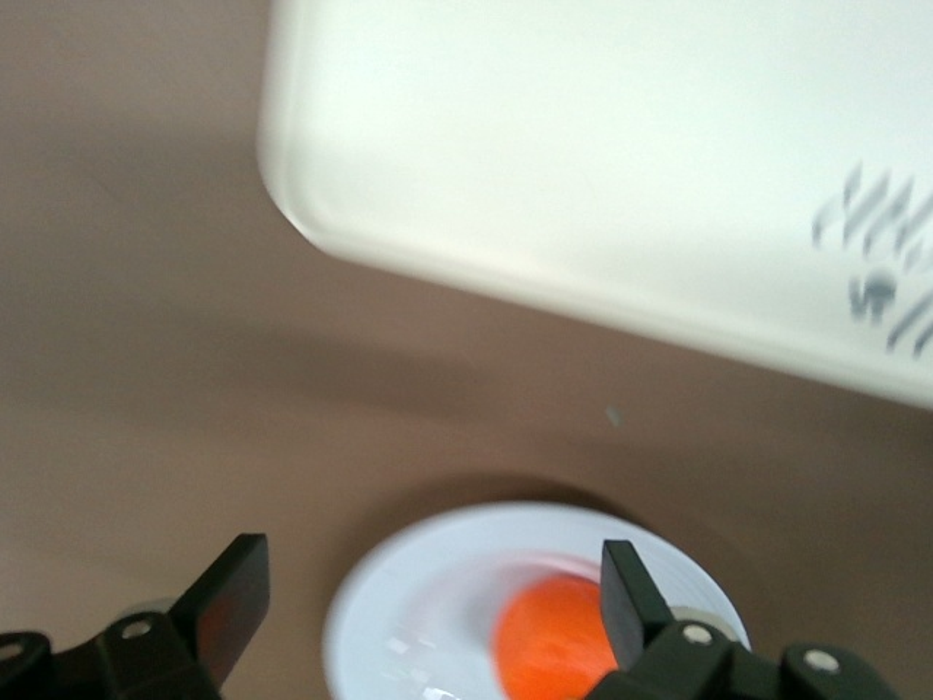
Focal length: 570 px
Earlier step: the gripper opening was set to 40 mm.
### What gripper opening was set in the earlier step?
The gripper opening was set to 40 mm.

### Does the TCP fall short of the plate at [395, 627] after 70 mm along its heading? Yes or no?
yes

### I need to center on the plate at [395, 627]. Shift left or right? Tell me briefly.
The plate at [395, 627]? left.

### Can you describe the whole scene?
A white plate holding a round, bright orange object sits on a plain brown surface, with a black gripper finger on either side at the bottom of the view. A large, pale, smooth item with a rounded corner and blurry dark markings fills much of the upper right. Soft shadows fall across the surface.

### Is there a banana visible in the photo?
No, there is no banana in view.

### What translation of the gripper, in its own frame, lands the fingertips on the orange at [545, 642]? No need to be exact. Tell me briefly.
Should be 46 mm right, 85 mm down and 101 mm forward.

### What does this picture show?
It shows a close view of a brown surface with a round orange object on a white plate, a large white item with dark markings, and two black gripper fingers.

